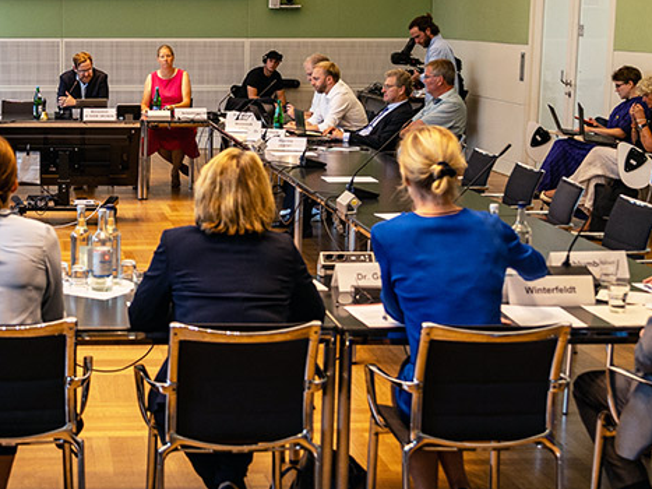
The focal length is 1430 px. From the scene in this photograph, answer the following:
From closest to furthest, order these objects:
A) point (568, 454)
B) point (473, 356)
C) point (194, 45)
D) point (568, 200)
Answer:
point (473, 356), point (568, 454), point (568, 200), point (194, 45)

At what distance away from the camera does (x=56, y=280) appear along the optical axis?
4199 millimetres

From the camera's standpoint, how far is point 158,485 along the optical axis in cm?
407

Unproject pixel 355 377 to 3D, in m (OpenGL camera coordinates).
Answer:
(0.12, -0.58, -6.28)

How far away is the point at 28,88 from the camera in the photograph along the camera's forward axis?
50.8ft

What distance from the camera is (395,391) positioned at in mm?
4375

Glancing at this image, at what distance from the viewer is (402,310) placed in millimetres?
4308

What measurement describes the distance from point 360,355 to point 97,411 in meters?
1.41

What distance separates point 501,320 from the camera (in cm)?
442

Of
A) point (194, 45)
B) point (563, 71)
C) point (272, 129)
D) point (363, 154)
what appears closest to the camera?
point (363, 154)

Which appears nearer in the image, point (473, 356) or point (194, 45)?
point (473, 356)

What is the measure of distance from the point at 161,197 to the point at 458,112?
10.6ft

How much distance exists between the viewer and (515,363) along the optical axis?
4.00m

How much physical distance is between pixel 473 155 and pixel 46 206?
2978mm

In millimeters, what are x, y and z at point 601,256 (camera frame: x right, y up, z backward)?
(898, -44, -4914)

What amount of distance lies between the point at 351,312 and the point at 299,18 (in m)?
11.8

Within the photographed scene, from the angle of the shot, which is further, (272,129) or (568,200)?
(272,129)

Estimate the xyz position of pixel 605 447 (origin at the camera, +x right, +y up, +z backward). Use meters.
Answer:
(0.88, -0.65, -4.72)

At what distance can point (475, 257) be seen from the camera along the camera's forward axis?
4260 millimetres

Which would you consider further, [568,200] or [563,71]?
[563,71]

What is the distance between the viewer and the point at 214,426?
12.8ft

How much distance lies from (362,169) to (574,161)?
8.51ft

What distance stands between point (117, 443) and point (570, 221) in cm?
301
